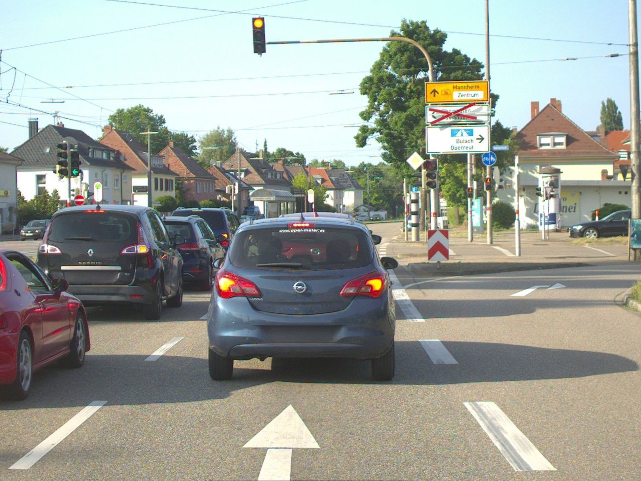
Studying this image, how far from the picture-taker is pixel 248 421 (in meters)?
10.1

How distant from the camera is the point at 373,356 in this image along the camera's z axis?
11.9 meters

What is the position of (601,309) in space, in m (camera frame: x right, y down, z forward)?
(4.52, 1.09, 22.13)

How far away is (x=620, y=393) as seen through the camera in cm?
1178

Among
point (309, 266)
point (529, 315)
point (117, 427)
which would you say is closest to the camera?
point (117, 427)

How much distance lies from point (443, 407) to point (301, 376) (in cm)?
197

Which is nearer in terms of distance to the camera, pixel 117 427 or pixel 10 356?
pixel 117 427

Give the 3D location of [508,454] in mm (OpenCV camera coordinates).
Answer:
(1202, 1355, 8763)

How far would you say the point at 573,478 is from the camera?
26.4 ft

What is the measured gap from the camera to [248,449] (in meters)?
8.78

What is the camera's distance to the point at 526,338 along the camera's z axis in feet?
56.0

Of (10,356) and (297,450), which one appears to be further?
(10,356)

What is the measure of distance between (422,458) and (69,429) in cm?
259

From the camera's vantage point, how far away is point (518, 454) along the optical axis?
8.82 meters

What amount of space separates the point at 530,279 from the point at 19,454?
23805 mm

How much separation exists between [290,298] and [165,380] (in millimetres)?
1543

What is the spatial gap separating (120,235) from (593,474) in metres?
11.8

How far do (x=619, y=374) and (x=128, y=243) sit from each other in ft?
26.4

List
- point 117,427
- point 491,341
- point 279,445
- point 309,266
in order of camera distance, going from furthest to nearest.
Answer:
point 491,341, point 309,266, point 117,427, point 279,445

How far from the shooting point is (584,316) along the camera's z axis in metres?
20.4

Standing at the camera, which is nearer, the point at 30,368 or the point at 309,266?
the point at 30,368

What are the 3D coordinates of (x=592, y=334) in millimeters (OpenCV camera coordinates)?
(3473, 1196, 17576)

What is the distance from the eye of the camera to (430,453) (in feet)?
28.8
